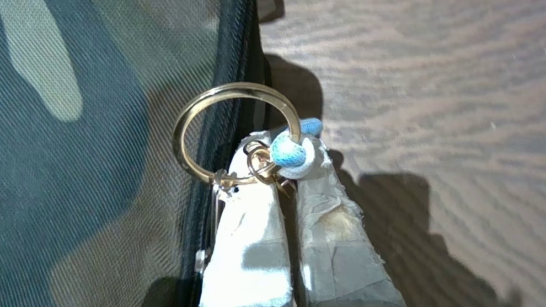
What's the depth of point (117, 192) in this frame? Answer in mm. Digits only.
122
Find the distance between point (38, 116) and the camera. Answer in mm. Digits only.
126
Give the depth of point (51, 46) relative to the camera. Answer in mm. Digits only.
125
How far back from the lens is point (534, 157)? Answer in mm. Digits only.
275
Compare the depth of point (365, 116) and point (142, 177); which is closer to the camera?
point (142, 177)
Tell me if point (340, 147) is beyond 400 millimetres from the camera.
no
